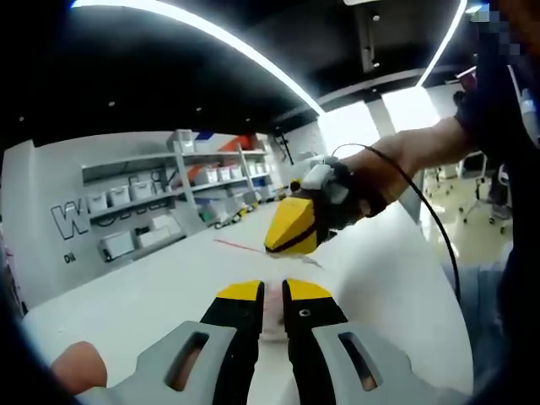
1. I'd like the distance from the camera to the surface at 369,241. I need it in cm.
27.4
2. how far is the surface at 351,106 from the surface at 231,251 in real life
I need it in cm.
571.2
3. What's the range from the camera to the surface at 141,250, in cm?
161.5
4. How far from the camera would you say the surface at 283,228 is, in cm?
14.0
5. How far off is the surface at 283,228 from the surface at 398,321, in cm?
13.6
